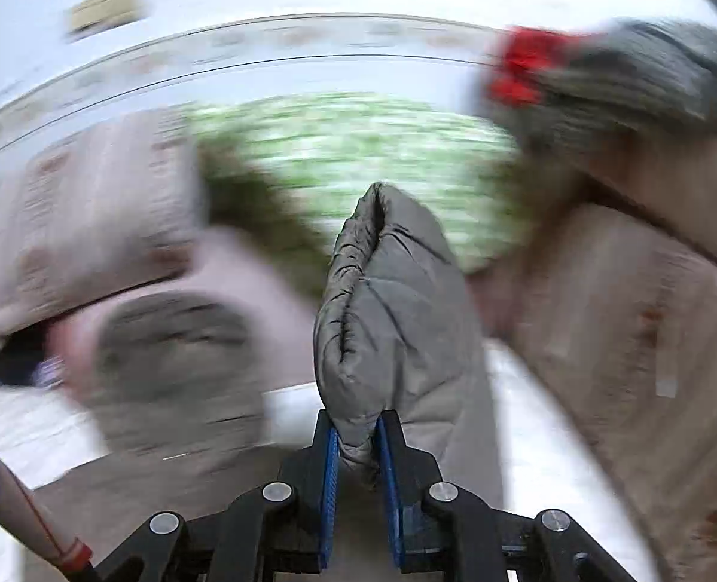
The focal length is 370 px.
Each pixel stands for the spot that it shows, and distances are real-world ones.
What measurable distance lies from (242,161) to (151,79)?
1.073 feet

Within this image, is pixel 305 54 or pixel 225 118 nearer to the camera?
pixel 225 118

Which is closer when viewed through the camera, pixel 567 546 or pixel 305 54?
pixel 567 546

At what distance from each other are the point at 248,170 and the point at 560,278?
499mm

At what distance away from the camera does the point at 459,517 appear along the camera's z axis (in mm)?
65

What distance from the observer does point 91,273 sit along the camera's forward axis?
436 mm

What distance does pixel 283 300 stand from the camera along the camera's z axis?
1.835 ft

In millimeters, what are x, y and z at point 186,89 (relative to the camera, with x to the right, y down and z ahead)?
(-316, -383, 559)

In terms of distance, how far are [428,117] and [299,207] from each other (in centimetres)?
28.3

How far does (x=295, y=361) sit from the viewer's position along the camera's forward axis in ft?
1.881

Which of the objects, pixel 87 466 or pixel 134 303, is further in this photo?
pixel 134 303

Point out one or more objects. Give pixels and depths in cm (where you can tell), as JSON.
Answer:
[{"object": "grey quilted jacket", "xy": [389, 294]}, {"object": "beige patterned pillow", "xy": [60, 223], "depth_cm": 40.8}]

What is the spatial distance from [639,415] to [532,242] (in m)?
0.340

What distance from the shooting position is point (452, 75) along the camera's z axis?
2.258ft

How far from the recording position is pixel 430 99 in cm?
70.5

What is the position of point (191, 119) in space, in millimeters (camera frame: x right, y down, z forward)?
(-263, -281, 502)

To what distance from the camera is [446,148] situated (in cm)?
51.8

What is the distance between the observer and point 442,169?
19.69 inches
